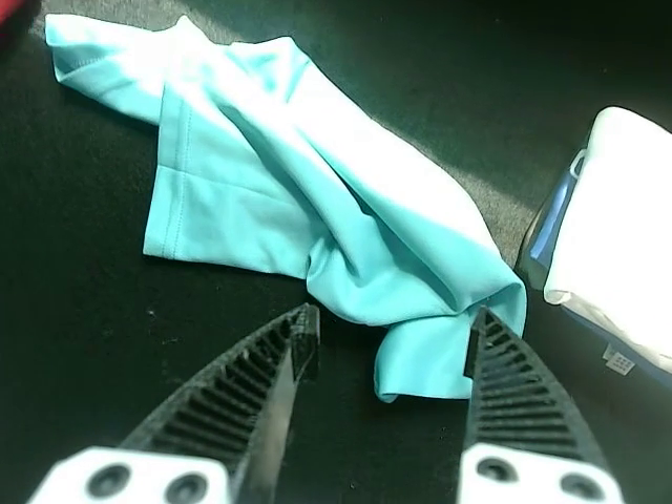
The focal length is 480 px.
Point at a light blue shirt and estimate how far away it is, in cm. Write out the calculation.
Location: (305, 200)
Endpoints: (209, 263), (350, 100)
Size in the image = √((350 − 209)² + (263 − 100)²) = 216 px
Real size ≈ 14.6 cm
Distance = focal length × real size ÷ size in the image = 480 × 14.6 ÷ 216 = 32.4 cm
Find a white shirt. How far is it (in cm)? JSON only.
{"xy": [620, 252], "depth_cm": 27.8}
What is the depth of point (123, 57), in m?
0.32
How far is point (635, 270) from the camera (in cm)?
27.7
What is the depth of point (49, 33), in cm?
31.4
